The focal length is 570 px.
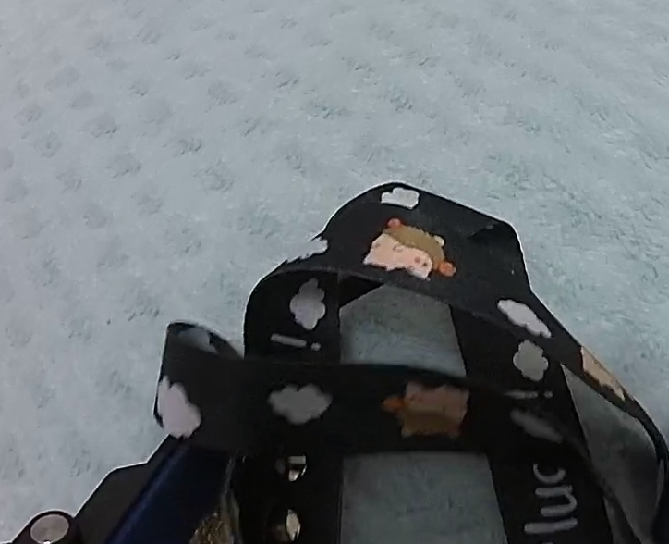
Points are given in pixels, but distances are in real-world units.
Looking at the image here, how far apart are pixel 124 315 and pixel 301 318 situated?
0.054 m

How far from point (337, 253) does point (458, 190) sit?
5.1 centimetres

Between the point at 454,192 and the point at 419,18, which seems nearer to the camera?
the point at 454,192

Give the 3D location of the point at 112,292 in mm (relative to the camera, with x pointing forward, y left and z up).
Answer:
(143, 60, -6)

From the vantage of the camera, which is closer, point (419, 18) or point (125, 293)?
point (125, 293)

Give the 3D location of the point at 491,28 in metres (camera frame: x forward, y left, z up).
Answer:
(0.178, -0.052, 0.085)

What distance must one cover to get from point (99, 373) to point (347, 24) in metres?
0.142

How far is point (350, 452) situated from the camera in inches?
4.11

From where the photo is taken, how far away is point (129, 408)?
0.407ft

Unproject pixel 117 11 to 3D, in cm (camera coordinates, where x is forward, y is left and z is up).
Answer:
(23.1, 10.6, 11.7)

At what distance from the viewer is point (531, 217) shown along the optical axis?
0.132 metres

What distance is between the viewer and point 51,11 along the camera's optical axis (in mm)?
251

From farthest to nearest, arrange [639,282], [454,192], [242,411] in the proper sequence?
[454,192]
[639,282]
[242,411]

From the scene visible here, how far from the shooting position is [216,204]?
15.2 centimetres

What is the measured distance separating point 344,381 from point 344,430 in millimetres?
11

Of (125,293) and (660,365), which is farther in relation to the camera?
(125,293)

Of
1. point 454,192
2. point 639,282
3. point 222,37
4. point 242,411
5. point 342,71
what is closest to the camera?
point 242,411

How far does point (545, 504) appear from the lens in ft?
0.307

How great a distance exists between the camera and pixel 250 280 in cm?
13.7

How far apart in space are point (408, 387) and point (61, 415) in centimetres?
8.8

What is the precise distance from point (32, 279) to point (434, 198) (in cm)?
11.7

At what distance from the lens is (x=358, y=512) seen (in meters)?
0.103

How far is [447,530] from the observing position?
3.83 inches
